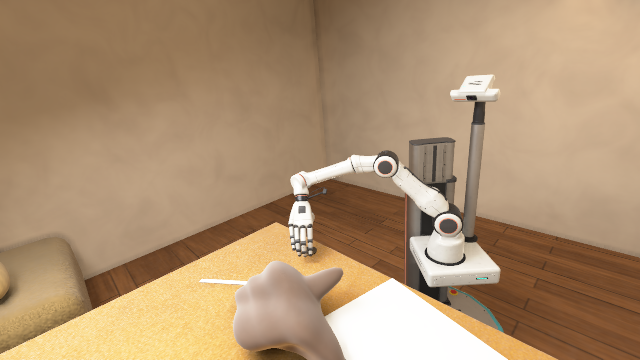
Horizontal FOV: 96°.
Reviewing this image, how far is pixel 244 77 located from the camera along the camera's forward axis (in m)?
3.263

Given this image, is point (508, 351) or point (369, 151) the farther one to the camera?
point (369, 151)

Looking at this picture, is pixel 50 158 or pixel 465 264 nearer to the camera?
pixel 465 264

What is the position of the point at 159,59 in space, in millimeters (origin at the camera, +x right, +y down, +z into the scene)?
(-1475, -1108, 2657)

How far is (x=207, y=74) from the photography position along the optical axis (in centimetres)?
297.7

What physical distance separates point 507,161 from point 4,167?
160.15 inches

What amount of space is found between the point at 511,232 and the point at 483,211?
0.338m

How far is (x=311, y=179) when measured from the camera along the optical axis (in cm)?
133.3

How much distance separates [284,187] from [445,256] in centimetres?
292.6

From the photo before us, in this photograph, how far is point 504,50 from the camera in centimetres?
243.3

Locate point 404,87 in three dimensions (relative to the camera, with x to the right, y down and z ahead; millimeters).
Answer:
(928, -1016, 3175)

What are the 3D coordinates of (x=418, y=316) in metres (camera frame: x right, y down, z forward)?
(0.326, 0.451, 0.955)

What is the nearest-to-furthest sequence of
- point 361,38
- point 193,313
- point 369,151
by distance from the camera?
point 193,313
point 361,38
point 369,151

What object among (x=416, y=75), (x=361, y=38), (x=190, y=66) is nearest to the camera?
(x=190, y=66)

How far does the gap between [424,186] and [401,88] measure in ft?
7.553

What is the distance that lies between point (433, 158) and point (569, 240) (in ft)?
6.849

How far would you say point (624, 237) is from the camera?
2.240 metres

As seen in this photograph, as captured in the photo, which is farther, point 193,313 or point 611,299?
point 611,299

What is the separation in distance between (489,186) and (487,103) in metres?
0.801

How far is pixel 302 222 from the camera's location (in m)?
1.268

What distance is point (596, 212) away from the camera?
231.6 cm

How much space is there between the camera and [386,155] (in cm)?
118.8

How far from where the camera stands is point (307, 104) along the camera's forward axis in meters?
3.972
